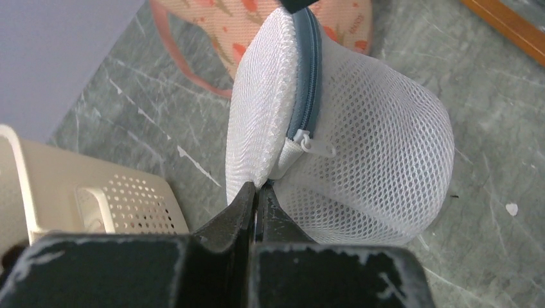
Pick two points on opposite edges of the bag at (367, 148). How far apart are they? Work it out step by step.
Physical span ≈ 15.0 cm
Edges: (233, 92), (448, 183)
Apparent span = √((448 - 233)² + (183 - 92)²) = 233 px
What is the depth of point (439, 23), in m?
0.310
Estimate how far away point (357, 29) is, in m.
0.302
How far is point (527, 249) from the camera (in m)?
0.240
